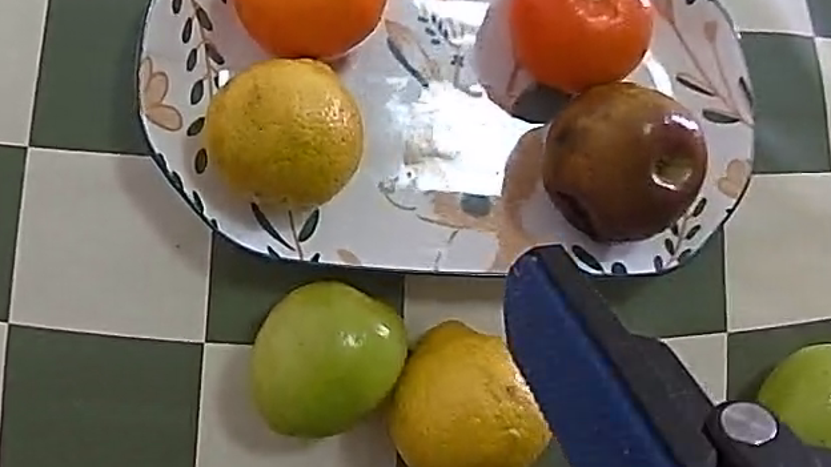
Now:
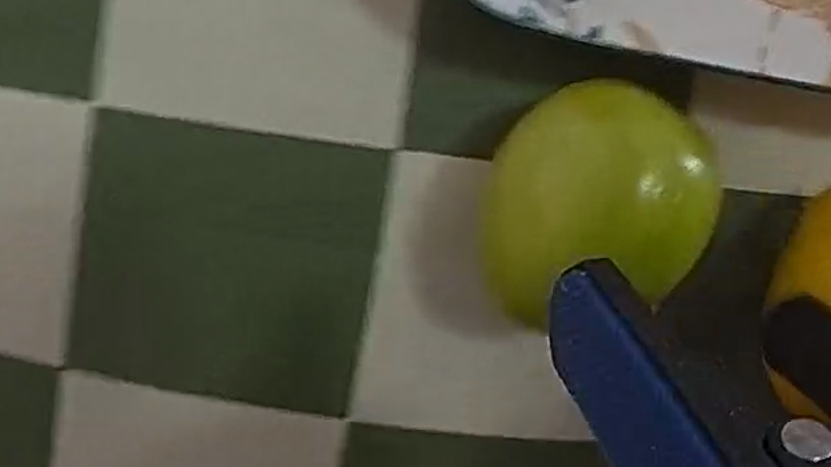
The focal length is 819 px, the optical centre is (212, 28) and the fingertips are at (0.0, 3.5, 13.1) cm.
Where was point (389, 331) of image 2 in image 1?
[212, 459]
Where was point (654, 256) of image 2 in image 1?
[358, 384]
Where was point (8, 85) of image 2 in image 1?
out of view
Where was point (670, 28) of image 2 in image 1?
[369, 250]
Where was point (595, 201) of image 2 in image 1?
[315, 356]
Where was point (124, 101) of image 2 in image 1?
[27, 320]
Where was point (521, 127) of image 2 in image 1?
[269, 319]
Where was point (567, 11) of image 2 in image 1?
[298, 246]
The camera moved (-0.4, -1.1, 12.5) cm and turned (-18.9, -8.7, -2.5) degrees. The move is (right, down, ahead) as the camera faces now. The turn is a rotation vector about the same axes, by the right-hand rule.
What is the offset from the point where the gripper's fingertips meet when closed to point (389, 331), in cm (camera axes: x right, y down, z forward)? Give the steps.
Same point in image 1: (212, 459)
Lens distortion: too large to triangulate
Depth by eye ≈ 19.8 cm
Right of the camera ≈ 4.6 cm
Down from the camera ≈ 7.9 cm
From the fingertips = (right, down, depth) - fingertips = (4.6, 7.9, 19.8) - (0.0, 3.5, 13.1) = (4.6, 4.4, 6.7) cm
If I closed now, would that point be between the fingertips? no
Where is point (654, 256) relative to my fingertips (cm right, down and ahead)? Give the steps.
Same point in image 1: (358, 384)
Lens distortion: too large to triangulate
Depth by eye ≈ 14.8 cm
Right of the camera ≈ 9.2 cm
Down from the camera ≈ 4.8 cm
From the fingertips = (right, down, depth) - fingertips = (9.2, 4.8, 14.8) - (0.0, 3.5, 13.1) = (9.2, 1.3, 1.7) cm
If I closed now, would that point be between the fingertips? no
